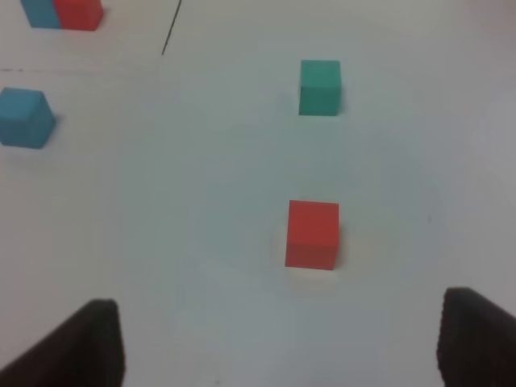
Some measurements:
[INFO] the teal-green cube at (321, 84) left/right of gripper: right
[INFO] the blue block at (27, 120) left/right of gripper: left
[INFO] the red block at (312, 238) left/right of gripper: right
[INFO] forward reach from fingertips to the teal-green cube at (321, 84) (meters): 0.40
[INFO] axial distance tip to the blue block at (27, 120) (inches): 14
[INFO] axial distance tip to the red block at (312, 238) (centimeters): 23
